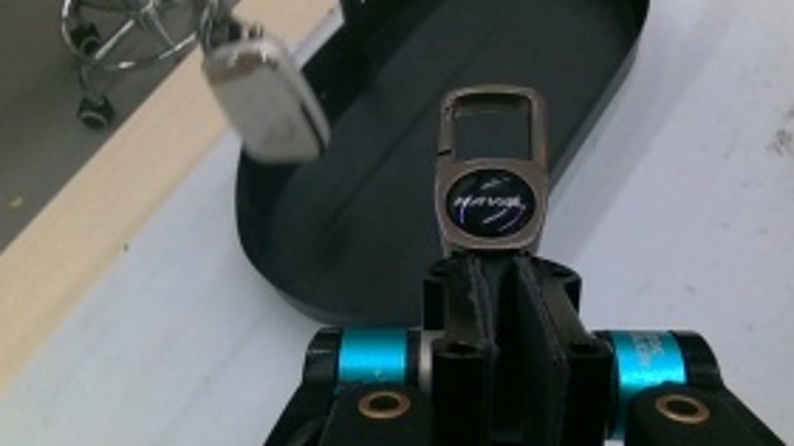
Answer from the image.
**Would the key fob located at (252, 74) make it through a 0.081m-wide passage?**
yes

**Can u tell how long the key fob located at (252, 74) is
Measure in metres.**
around 0.061m

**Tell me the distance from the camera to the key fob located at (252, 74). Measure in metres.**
Around 0.249m.

